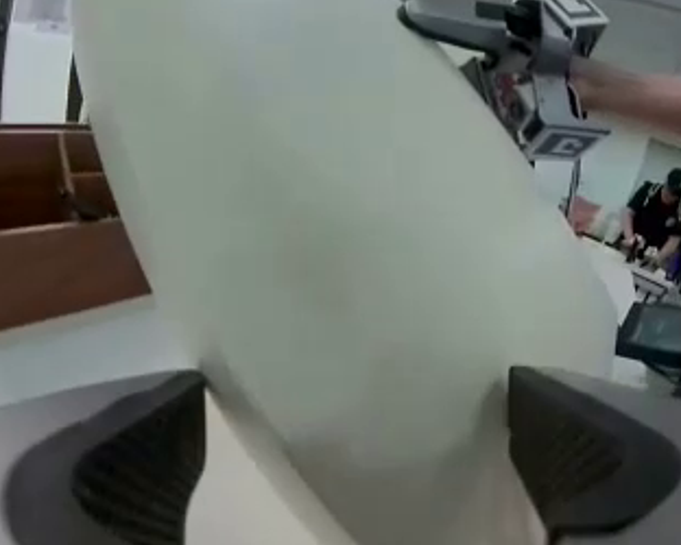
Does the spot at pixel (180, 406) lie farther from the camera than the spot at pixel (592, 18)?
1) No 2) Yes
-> 1)
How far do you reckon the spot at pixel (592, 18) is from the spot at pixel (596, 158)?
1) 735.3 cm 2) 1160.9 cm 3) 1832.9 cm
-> 1)
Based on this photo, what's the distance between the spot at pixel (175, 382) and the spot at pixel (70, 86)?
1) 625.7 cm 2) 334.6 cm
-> 2)
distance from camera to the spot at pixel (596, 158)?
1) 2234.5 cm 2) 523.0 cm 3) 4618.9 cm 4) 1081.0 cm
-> 2)
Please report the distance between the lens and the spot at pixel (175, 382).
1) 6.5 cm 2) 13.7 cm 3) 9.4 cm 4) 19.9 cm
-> 2)
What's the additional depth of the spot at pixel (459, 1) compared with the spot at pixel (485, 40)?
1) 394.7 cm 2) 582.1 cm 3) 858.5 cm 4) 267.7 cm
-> 4)
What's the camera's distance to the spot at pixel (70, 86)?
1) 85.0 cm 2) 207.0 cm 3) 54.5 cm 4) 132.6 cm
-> 2)
